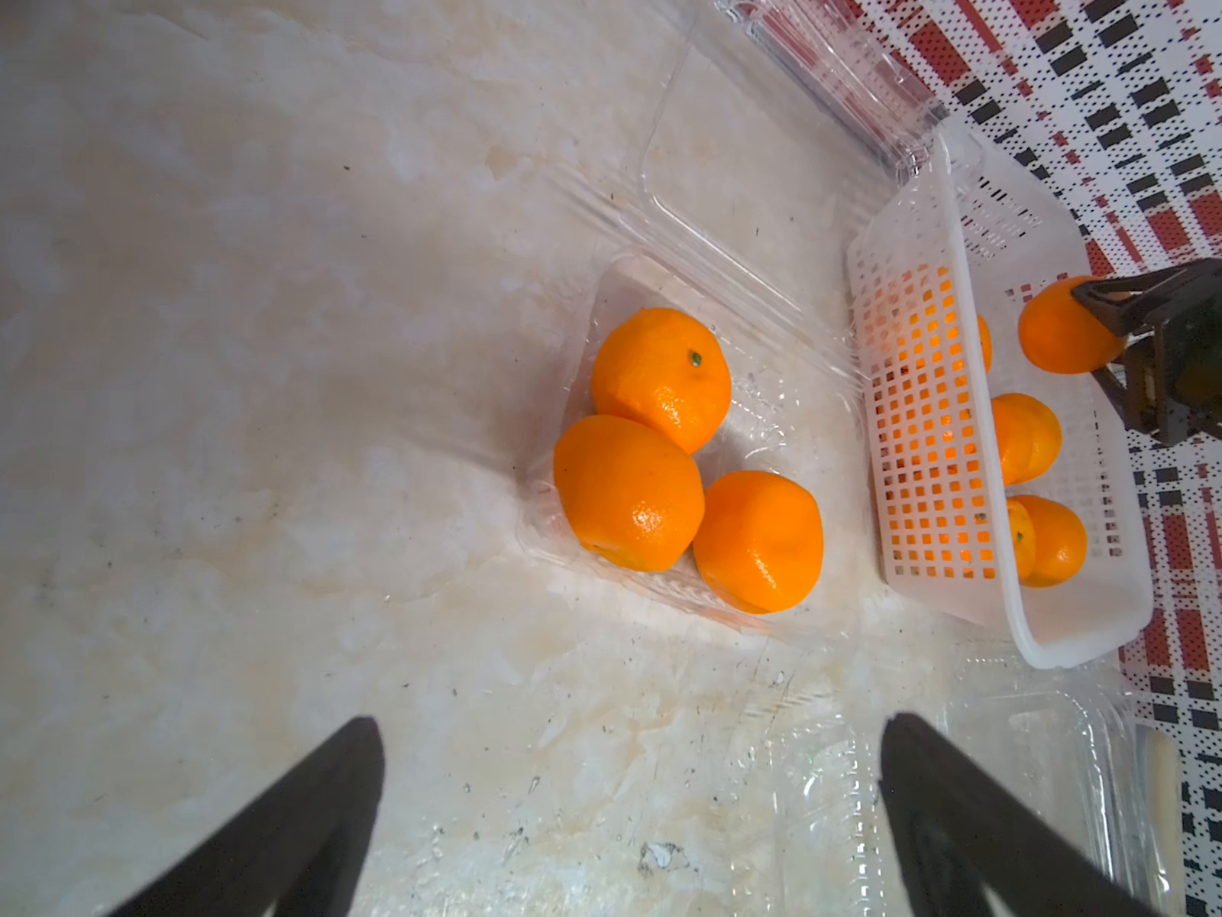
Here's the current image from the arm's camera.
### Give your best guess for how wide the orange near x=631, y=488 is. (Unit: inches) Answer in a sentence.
A gripper closing on the orange near x=631, y=488 needs an opening of about 2.8 inches.

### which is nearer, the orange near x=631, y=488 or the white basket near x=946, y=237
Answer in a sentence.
Weighing the orange near x=631, y=488 against the white basket near x=946, y=237 for camera distance, the nearer is the orange.

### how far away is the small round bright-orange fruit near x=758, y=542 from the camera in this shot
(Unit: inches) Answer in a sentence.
The distance from the camera to the small round bright-orange fruit near x=758, y=542 comes out to 10.4 inches.

